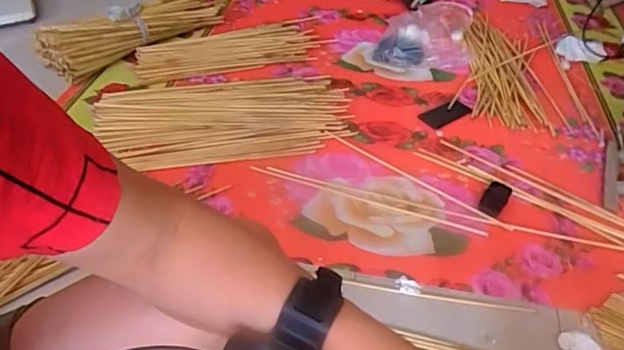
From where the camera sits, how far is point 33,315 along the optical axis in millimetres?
428

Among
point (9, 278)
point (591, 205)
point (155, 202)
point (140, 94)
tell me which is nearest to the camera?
point (155, 202)

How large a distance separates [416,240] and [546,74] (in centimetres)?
90.4

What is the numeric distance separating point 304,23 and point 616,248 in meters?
1.153

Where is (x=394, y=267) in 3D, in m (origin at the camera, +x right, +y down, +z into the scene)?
(0.168, 0.188, 1.009)

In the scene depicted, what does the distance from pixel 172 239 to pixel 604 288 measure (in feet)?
3.180

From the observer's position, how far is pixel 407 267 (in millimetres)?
1006

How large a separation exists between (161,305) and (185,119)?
94.0 cm

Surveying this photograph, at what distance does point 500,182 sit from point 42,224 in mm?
1100

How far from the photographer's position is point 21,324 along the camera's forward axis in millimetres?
428

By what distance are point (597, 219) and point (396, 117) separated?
0.551 metres

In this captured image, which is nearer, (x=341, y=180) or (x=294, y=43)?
(x=341, y=180)

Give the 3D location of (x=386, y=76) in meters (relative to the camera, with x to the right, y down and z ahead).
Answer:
(0.234, -0.311, 1.555)

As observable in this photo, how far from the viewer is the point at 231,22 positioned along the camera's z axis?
1.688m

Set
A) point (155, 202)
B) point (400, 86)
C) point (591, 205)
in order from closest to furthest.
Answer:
1. point (155, 202)
2. point (591, 205)
3. point (400, 86)

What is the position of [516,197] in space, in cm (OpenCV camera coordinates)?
(48.3, 5.3, 117.2)

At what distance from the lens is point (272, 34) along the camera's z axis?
1.614m

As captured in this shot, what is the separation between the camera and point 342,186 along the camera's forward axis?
1.179 meters

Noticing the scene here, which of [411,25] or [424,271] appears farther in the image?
[411,25]

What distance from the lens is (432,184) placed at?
1206 millimetres

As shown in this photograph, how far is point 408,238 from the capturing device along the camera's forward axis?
1.065m

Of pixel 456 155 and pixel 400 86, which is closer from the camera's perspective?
pixel 456 155

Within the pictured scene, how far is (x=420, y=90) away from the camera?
1.503 metres
